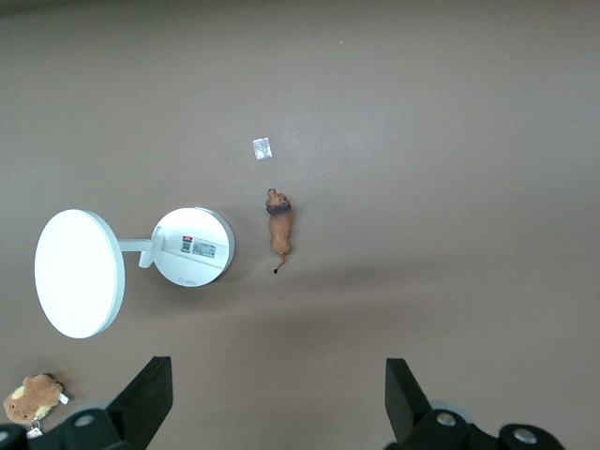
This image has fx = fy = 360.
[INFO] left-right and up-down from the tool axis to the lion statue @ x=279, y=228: 2.2 cm left, then 3.3 cm up
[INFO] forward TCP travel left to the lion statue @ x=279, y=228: 34.5 cm
